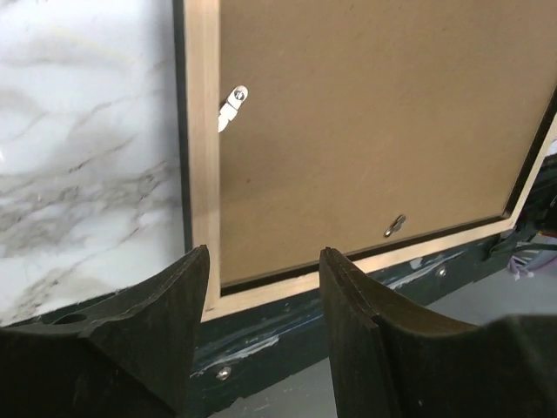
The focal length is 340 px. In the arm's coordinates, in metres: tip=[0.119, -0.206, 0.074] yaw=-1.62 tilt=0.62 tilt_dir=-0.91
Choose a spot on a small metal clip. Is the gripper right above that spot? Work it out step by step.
Small metal clip: at (237, 97)
Where the gripper would land: (225, 209)
Error right in the image ≈ 0.010 m
Error up in the image ≈ 0.059 m
Image right, in the arm's axes = (cos(yaw), sin(yaw)) = (cos(-1.62), sin(-1.62)) = (-0.049, -0.999)
Image up, in the arm's axes = (-sin(yaw), cos(yaw)) = (0.999, -0.049)
Move = error right * image right + error up * image up = 0.010 * (-0.049, -0.999) + 0.059 * (0.999, -0.049) = (0.058, -0.013) m
Goal = tip + move = (0.119, -0.206) + (0.058, -0.013) = (0.177, -0.219) m
Distance to move = sqrt(0.058^2 + (-0.013)^2) = 0.059 m
Lined up (within 0.02 m)? 0.059 >= 0.02, so no
